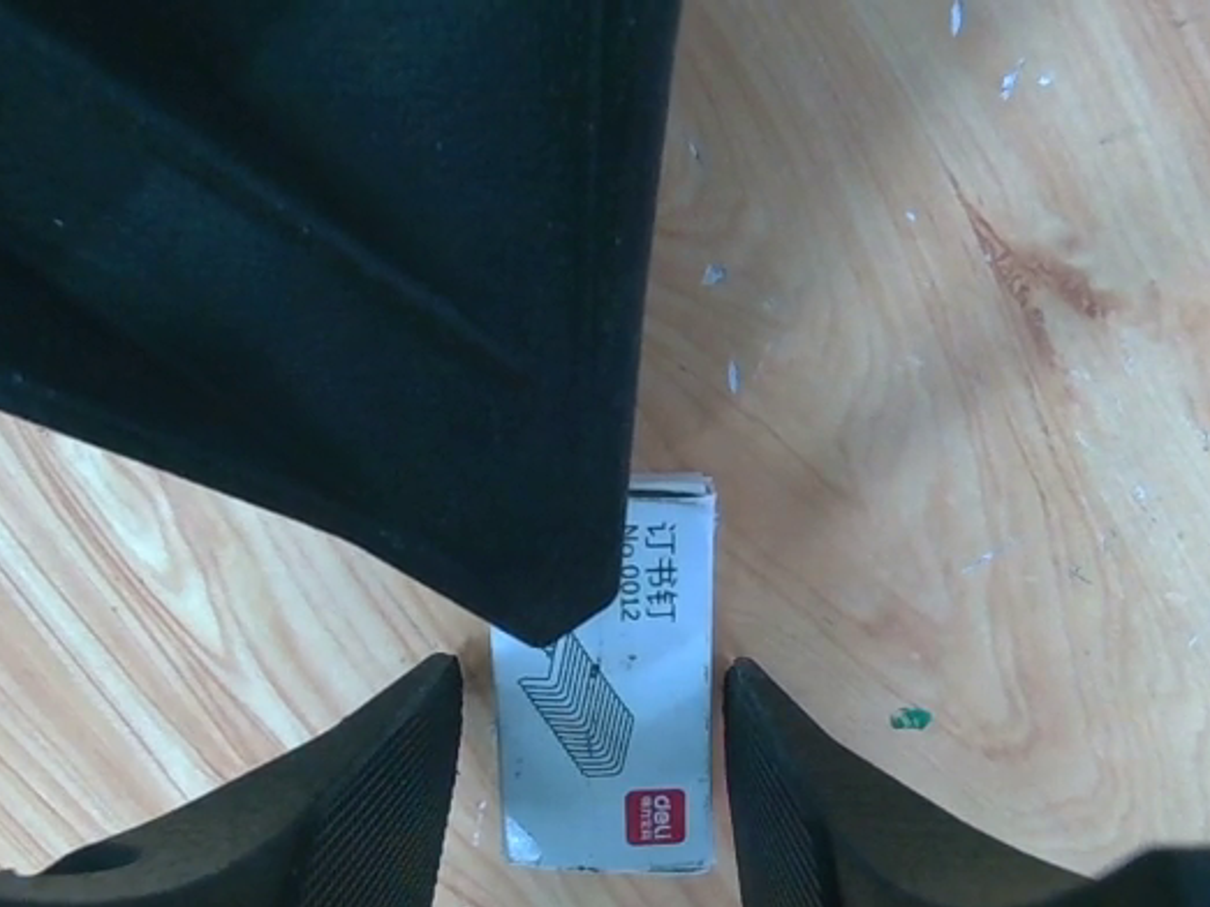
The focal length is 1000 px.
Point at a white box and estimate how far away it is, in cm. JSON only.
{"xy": [600, 695], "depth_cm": 13.5}
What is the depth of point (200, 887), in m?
0.065
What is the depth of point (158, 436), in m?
0.076
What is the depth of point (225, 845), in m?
0.078
